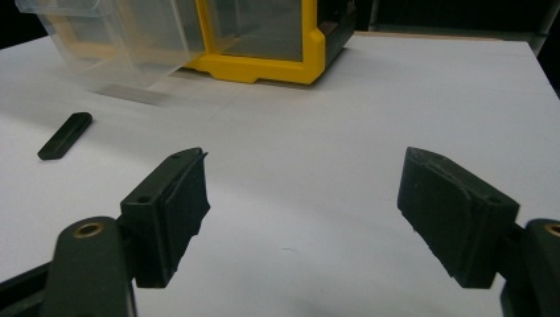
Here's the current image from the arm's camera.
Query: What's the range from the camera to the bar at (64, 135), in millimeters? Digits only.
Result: 241
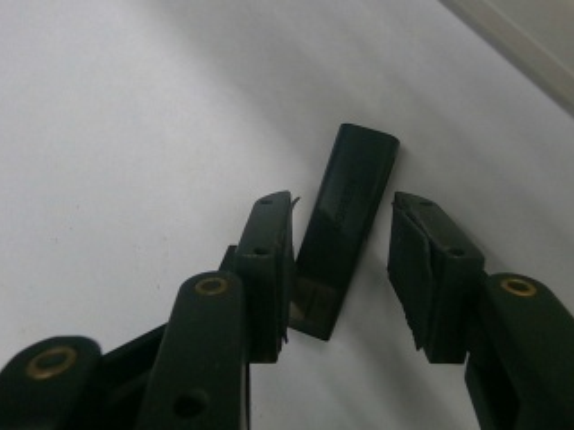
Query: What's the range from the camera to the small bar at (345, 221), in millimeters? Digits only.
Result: 109
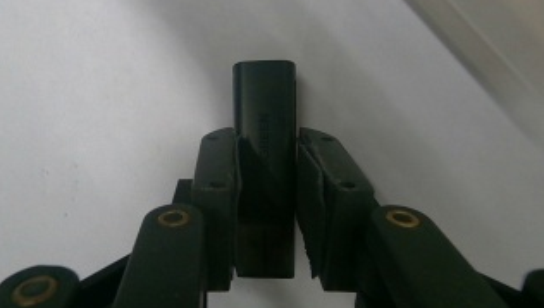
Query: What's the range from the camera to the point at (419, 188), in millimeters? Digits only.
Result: 119
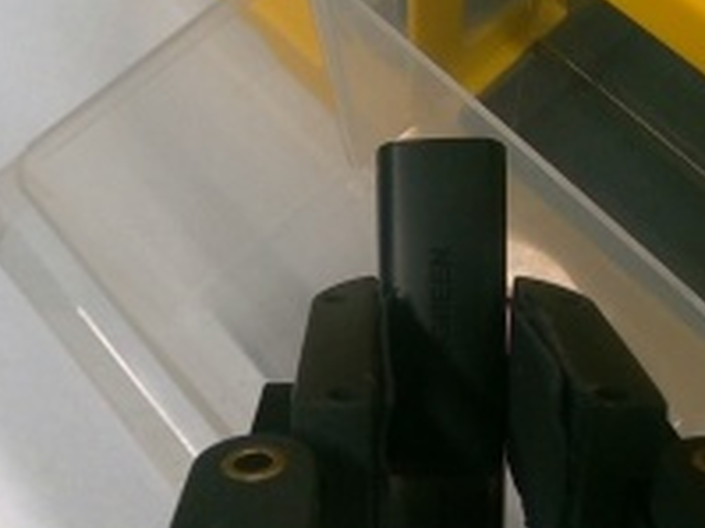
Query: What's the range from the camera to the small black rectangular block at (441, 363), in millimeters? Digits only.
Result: 92
